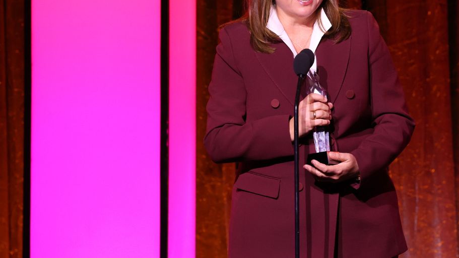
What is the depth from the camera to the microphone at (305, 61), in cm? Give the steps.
Opposite edges: (310, 49), (296, 74)
Real span parallel to the image plane ~ 8.4 cm
Span in the image = sqrt((310 - 296)**2 + (74 - 49)**2) = 29 px
Focal length ~ 4900 px
Distance = focal length * real span / span in the image = 4900 * 8.4 / 29 = 1419.3 cm
